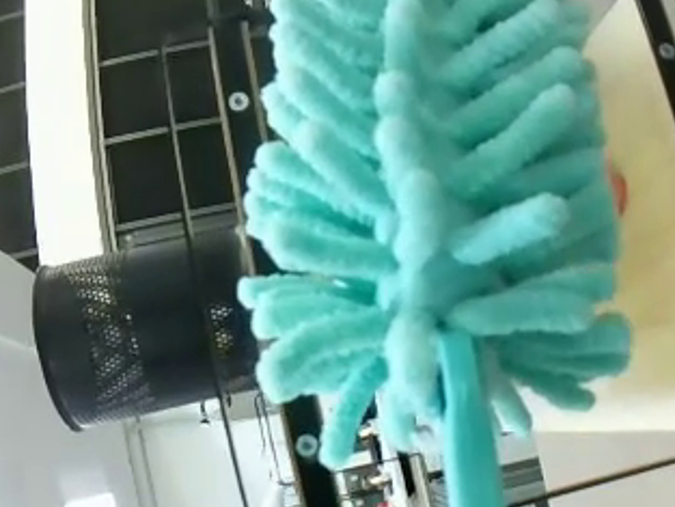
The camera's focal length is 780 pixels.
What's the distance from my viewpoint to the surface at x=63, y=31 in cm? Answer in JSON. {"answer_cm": 617}
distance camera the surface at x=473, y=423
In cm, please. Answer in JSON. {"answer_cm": 12}
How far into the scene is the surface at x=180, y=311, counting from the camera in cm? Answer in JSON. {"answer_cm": 33}
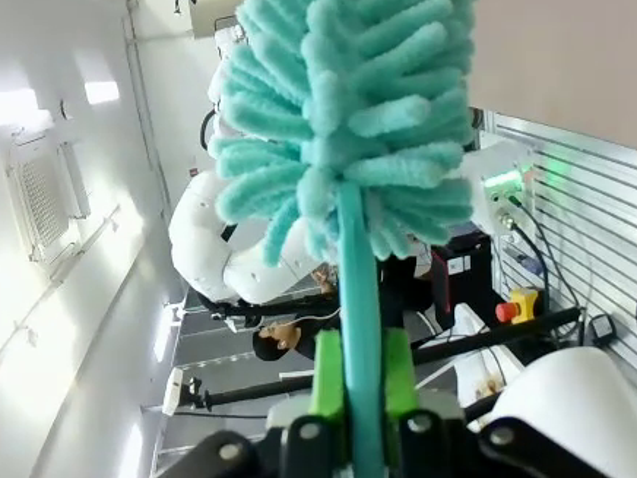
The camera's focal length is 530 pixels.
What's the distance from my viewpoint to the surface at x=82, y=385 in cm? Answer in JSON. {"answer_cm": 303}
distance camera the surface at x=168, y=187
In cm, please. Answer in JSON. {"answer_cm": 625}
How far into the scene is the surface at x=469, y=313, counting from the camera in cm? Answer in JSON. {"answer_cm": 121}
